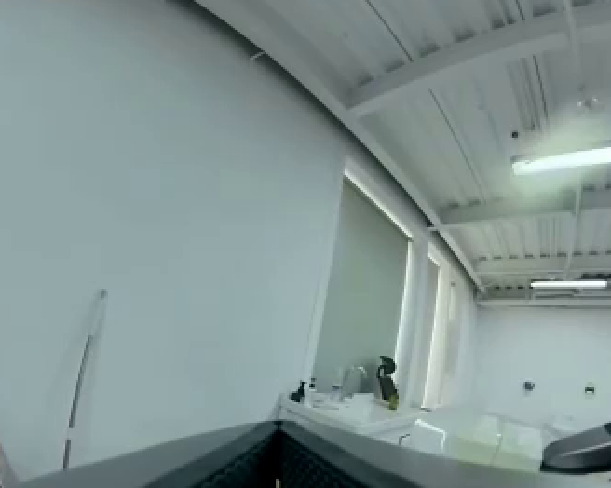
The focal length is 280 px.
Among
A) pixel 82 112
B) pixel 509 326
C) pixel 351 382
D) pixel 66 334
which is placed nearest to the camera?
pixel 66 334

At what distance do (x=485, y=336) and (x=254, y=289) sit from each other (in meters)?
4.454

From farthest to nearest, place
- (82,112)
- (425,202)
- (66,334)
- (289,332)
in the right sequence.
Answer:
1. (425,202)
2. (289,332)
3. (82,112)
4. (66,334)

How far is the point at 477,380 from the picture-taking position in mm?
3899

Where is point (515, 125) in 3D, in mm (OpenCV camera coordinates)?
(1496, -889, 1781)

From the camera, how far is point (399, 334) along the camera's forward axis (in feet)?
8.205

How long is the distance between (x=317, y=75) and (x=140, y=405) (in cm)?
195.1

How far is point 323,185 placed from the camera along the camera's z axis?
1.792 m

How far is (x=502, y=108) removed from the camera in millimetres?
1703

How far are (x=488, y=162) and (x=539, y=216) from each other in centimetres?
78.5

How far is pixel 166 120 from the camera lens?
1123 millimetres

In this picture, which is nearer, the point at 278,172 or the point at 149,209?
the point at 149,209

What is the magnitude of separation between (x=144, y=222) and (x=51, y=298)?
44.3cm

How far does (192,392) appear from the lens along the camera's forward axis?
102.1cm

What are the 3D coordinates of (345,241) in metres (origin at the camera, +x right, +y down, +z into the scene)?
(0.284, -0.022, 2.014)

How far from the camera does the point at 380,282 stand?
2328 millimetres

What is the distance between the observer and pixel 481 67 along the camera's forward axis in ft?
4.392

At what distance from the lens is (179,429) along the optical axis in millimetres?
944

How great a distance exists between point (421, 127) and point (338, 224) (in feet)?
3.345

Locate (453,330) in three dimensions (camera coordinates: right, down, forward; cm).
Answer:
(199.7, 109.8, 345.3)

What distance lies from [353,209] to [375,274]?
1.848 feet

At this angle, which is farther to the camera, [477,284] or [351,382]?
[477,284]

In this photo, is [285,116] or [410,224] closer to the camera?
[285,116]
